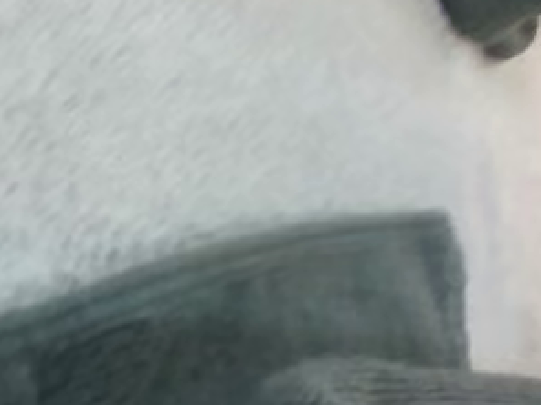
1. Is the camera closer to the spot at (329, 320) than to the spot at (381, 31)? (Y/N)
Y.
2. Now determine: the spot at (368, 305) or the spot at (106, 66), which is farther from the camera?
spot at (368, 305)
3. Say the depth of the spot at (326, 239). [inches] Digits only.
10.2
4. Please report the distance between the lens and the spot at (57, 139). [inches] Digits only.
7.2
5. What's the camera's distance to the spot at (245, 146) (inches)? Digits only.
9.3
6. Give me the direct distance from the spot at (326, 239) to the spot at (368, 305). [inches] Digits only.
0.9
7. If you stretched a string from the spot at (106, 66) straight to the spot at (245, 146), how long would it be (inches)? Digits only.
1.9
